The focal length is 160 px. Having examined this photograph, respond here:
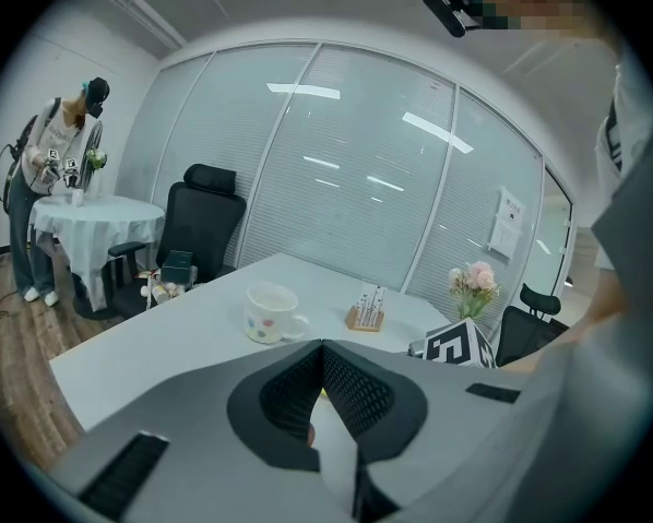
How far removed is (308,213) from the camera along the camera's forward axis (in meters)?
0.961

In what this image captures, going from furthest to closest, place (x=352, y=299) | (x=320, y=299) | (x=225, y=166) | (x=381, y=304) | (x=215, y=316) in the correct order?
1. (x=225, y=166)
2. (x=352, y=299)
3. (x=320, y=299)
4. (x=381, y=304)
5. (x=215, y=316)

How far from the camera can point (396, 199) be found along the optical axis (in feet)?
2.960

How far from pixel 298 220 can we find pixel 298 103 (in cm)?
80.7

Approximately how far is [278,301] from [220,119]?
1442 millimetres

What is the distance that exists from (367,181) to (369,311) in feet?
2.483

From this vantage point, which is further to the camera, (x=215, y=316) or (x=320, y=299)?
(x=320, y=299)

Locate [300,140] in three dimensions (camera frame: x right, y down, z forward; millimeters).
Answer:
(-159, -753, 874)

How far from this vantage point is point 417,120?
78.2 cm

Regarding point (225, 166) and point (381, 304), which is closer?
point (381, 304)

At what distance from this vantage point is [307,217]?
96.7 centimetres

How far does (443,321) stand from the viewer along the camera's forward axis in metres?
0.726

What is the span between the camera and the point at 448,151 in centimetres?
80.3

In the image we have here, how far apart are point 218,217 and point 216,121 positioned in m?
0.803

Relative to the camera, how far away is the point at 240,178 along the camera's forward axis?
949mm

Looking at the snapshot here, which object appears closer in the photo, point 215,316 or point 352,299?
point 215,316

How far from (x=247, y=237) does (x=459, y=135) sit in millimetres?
1624

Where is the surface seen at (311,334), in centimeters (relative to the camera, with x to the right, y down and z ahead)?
(-3.5, 17.5, 37.6)

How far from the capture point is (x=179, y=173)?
38.16 inches

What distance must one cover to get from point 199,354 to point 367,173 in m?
1.056

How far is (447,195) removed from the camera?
0.874 meters

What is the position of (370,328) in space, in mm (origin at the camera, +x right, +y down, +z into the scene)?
(134, 203, 474)

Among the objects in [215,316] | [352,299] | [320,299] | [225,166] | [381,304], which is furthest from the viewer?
[225,166]
